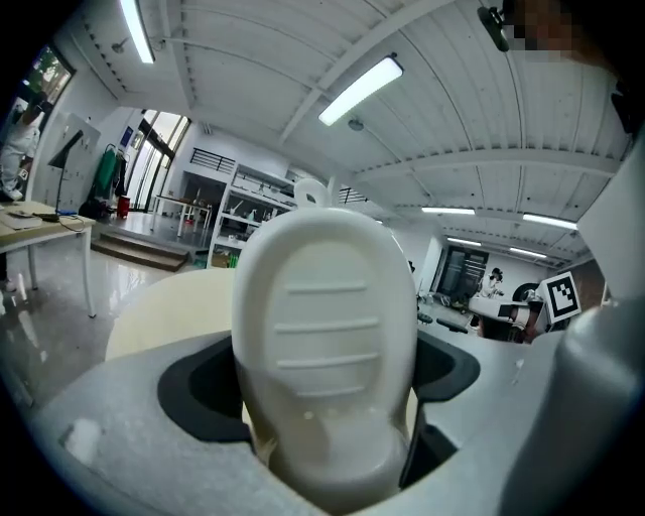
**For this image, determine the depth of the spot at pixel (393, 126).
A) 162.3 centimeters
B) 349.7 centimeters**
A

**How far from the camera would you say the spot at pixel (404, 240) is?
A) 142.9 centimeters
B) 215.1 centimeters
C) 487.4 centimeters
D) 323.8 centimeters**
C

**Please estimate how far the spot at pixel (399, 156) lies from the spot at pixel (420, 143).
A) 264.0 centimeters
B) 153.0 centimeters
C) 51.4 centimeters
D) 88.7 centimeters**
C

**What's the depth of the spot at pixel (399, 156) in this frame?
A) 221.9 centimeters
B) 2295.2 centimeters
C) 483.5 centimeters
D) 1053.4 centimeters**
A

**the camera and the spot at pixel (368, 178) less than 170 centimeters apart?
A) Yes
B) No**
B

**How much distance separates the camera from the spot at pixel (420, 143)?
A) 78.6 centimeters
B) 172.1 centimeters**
B

